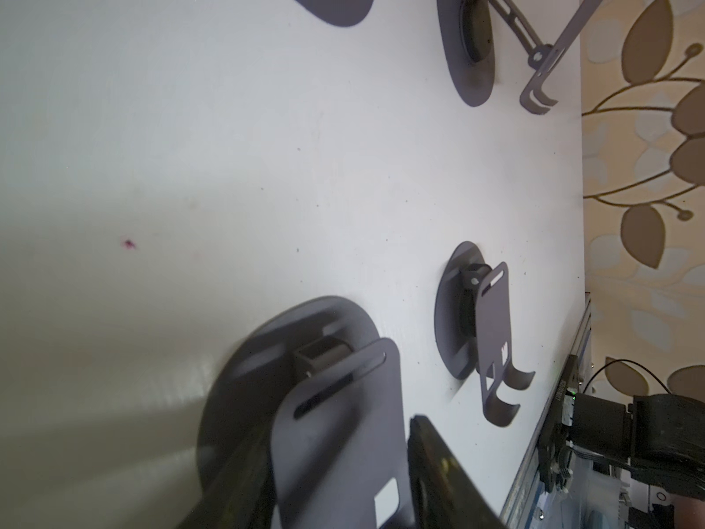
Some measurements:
(1) Is it more than 100 cm from the camera to the spot at pixel <578, 175>? Format: JSON
Solution: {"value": false}
(2) Quick one: depth of the spot at pixel <151, 93>? Answer in centimeters. Format: JSON
Solution: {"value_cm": 7.4}
(3) What's the straight distance from the spot at pixel <151, 93> over to the spot at pixel <456, 248>? Answer in centimeters. Format: JSON
Solution: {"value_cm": 17.0}
(4) Quick one: depth of the spot at pixel <161, 480>? Answer in centimeters. Format: JSON
Solution: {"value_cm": 8.0}
(5) For this image, determine the depth of the spot at pixel <494, 453>. Answer in centimeters. Format: JSON
Solution: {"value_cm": 25.1}
